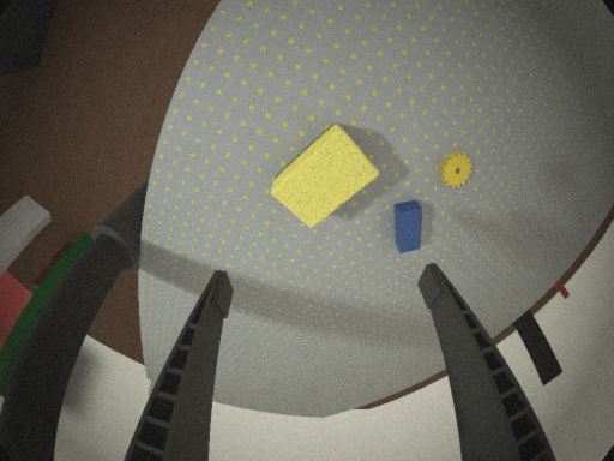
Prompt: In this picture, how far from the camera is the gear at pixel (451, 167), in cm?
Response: 22.0 centimetres.

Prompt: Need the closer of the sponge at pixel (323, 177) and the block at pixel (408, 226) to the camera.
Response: The sponge.

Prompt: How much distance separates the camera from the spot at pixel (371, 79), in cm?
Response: 17.9 centimetres.

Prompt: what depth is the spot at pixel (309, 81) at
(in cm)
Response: 18.1 centimetres.

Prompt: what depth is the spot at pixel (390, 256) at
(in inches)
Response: 12.0 inches.

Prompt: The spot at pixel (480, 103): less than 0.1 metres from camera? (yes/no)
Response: No.

